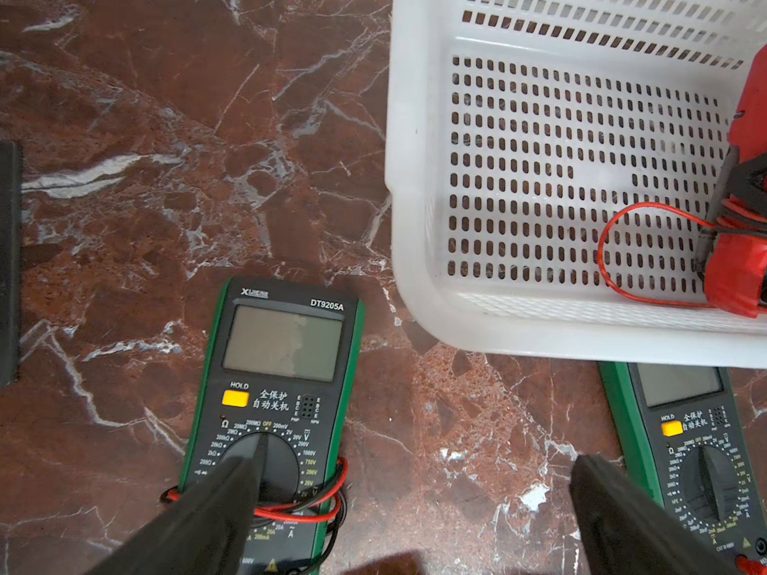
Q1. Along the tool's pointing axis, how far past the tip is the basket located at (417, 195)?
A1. 76 millimeters

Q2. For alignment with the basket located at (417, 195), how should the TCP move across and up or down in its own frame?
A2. 2 millimeters to the right; 57 millimeters up

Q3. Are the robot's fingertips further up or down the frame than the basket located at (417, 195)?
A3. down

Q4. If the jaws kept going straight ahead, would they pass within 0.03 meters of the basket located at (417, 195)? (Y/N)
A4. N

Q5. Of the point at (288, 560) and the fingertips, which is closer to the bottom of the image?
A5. the point at (288, 560)

